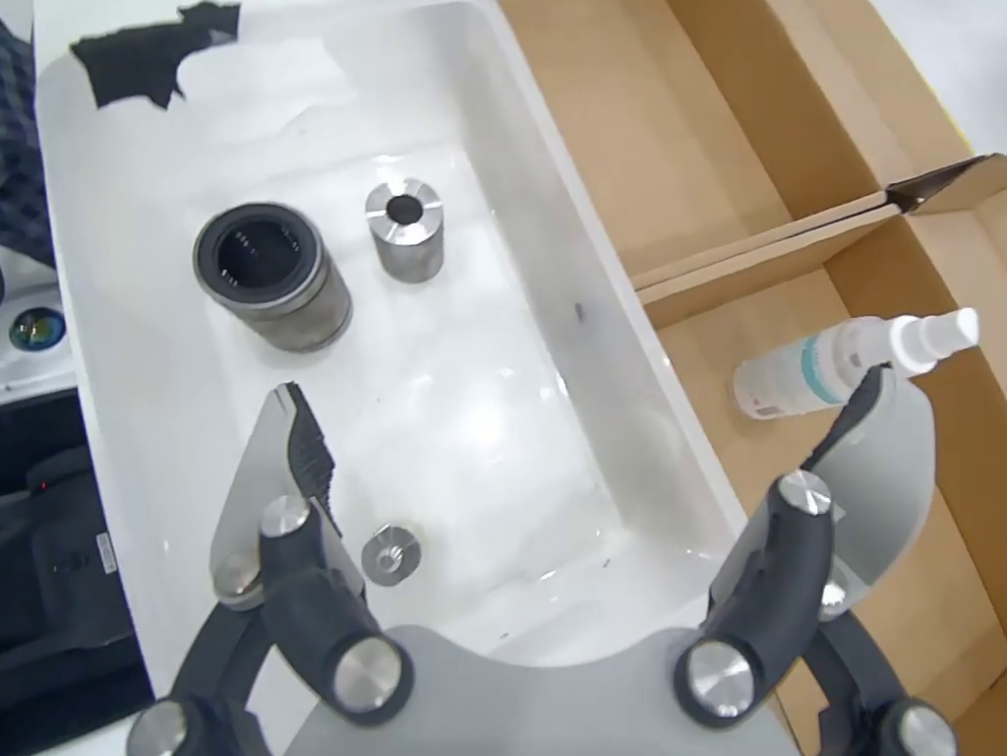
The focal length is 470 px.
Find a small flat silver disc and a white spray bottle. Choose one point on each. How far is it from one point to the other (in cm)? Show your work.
Small flat silver disc: pixel (391, 556), depth ≈ 19.7 cm
White spray bottle: pixel (837, 364), depth ≈ 21.5 cm
Gap across the image ≈ 21.7 cm
Depth gap = 21.5 − 19.7 = 1.8 cm
Straight-line distance = √(gap across the image² + depth gap²) = √(21.7² + 1.8²) = 21.8 cm
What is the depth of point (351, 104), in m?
0.251
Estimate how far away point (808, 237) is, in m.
0.260
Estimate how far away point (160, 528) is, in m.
0.169
